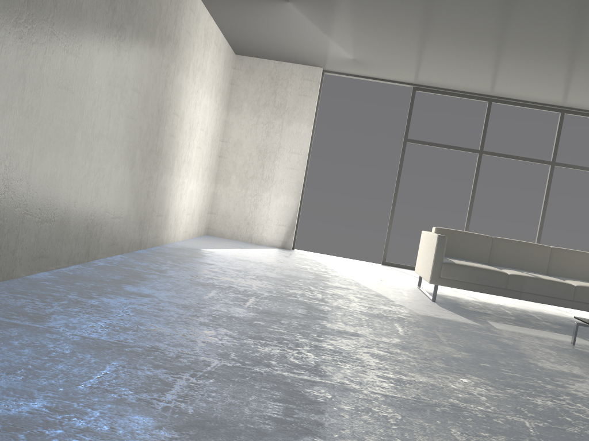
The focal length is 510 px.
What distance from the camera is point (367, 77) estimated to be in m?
6.93

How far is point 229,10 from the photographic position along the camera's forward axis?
5.25m

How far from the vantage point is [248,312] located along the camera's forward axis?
115 inches

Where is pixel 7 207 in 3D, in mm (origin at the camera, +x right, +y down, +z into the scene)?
(-1472, -69, 2618)

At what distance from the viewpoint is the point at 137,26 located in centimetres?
377

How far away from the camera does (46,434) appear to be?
1272 millimetres

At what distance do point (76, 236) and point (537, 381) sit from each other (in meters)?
2.87

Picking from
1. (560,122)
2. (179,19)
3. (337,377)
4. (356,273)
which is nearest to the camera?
(337,377)

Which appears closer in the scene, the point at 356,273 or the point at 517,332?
the point at 517,332

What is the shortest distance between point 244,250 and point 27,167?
11.3 feet

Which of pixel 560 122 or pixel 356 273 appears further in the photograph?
pixel 560 122

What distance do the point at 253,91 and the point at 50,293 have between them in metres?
4.87

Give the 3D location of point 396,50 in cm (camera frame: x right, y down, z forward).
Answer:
(113, -188, 564)

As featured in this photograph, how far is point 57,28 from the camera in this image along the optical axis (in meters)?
2.78

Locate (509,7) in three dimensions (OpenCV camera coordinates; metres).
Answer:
(1.73, -1.72, 4.10)

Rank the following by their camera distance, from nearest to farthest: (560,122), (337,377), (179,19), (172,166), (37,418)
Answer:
1. (37,418)
2. (337,377)
3. (179,19)
4. (172,166)
5. (560,122)

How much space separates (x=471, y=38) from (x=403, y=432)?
4.30 m

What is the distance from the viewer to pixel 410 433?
164 centimetres

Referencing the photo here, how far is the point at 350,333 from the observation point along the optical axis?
2.83m

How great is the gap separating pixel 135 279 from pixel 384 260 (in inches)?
172

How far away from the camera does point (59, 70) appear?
9.41ft

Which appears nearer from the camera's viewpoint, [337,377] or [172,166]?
[337,377]

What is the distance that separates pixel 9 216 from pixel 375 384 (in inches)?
79.5
